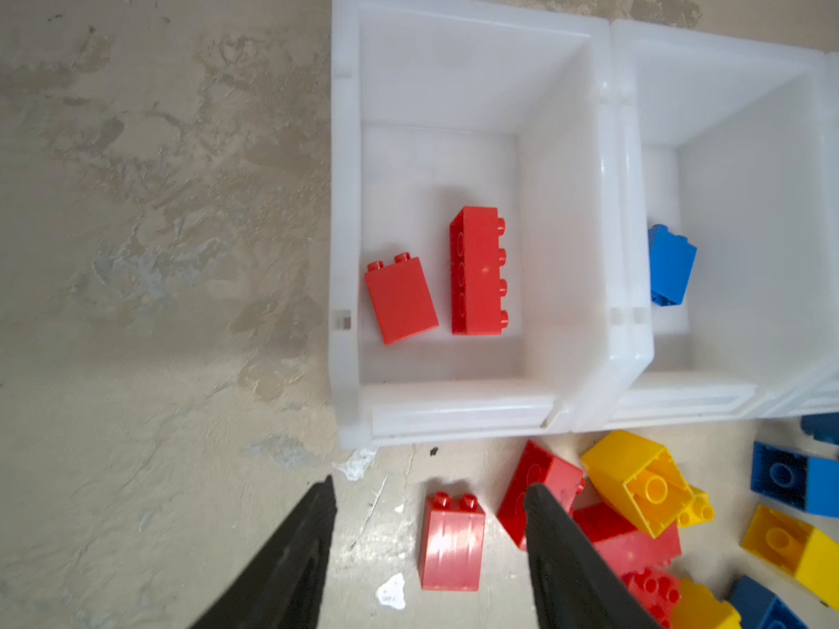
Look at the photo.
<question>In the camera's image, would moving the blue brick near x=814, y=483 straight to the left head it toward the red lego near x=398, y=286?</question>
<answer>yes</answer>
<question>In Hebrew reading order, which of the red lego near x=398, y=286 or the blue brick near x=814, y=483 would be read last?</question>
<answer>the red lego</answer>
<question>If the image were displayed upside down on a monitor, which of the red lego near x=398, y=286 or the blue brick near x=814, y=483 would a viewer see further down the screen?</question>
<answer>the red lego</answer>
